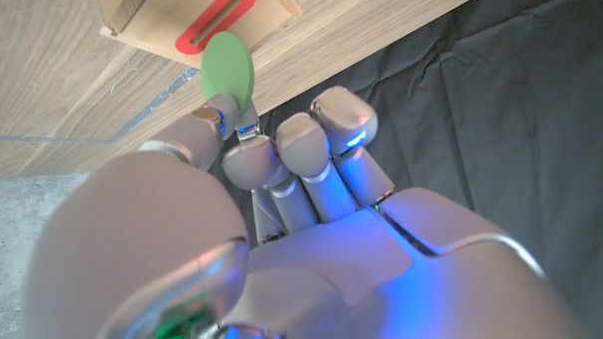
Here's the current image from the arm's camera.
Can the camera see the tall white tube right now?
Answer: No
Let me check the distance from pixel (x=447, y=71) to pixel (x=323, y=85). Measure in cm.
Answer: A straight line from pixel (x=447, y=71) to pixel (x=323, y=85) would be 23.9 cm long.
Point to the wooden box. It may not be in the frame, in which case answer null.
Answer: (x=199, y=20)
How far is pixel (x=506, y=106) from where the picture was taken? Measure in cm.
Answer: In this image, the depth of pixel (x=506, y=106) is roughly 39.3 cm.
